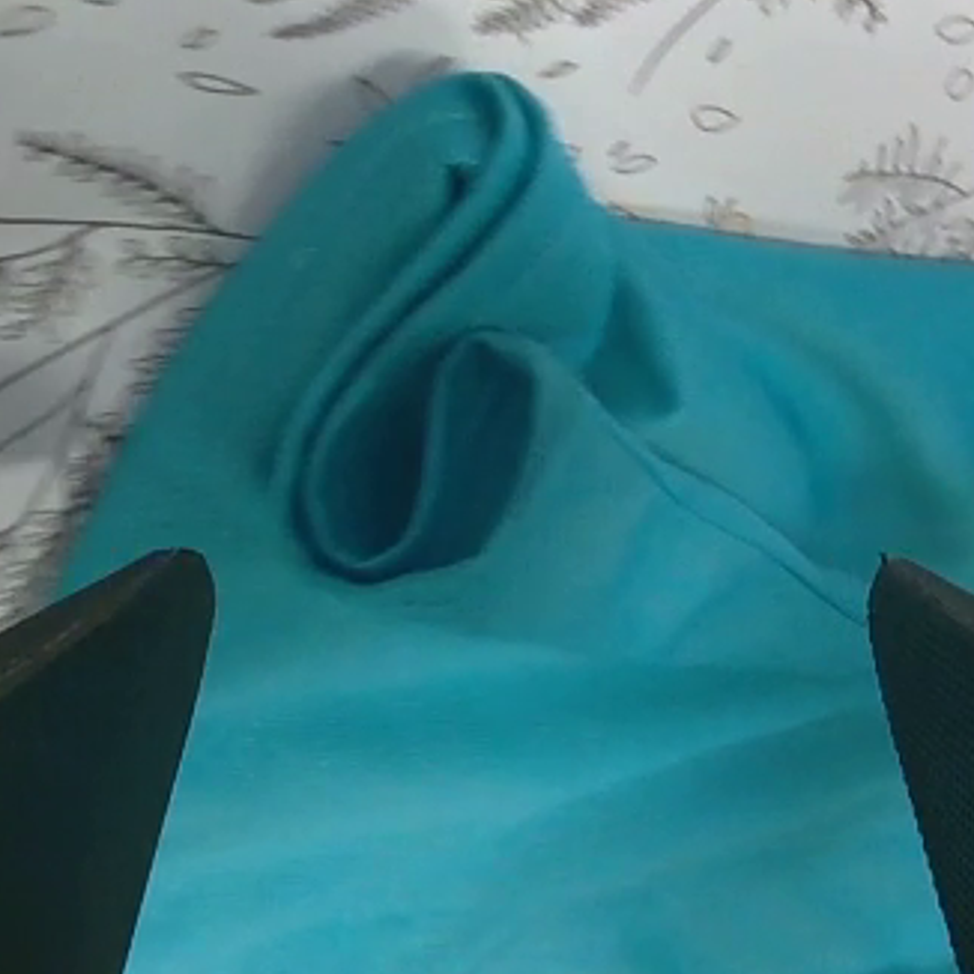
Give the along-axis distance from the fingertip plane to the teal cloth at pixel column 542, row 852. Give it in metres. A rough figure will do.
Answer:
0.02 m
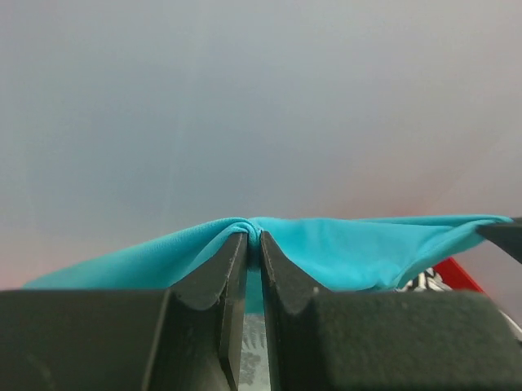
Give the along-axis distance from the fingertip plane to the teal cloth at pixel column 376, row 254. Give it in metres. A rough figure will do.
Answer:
0.06 m
